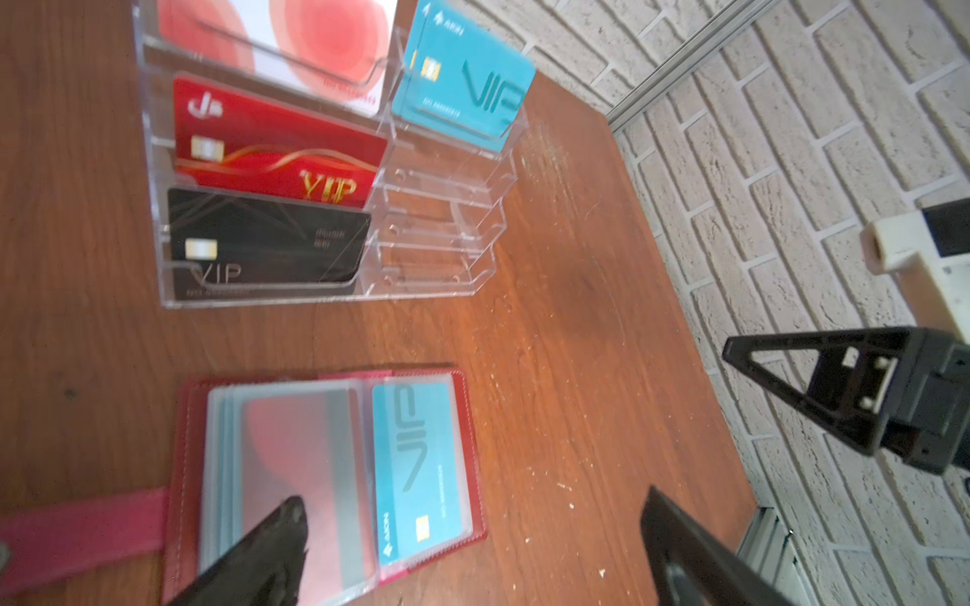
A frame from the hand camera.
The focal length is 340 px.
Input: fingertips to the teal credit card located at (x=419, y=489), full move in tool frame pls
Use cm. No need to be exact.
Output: Left by 3cm, then down by 8cm, then forward by 7cm
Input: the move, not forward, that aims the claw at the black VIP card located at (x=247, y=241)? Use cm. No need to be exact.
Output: Left by 11cm, then up by 5cm
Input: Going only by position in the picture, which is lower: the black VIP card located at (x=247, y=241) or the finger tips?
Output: The finger tips
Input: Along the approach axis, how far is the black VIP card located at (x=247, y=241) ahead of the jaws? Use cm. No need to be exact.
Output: 10cm
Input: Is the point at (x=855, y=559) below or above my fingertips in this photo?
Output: Below
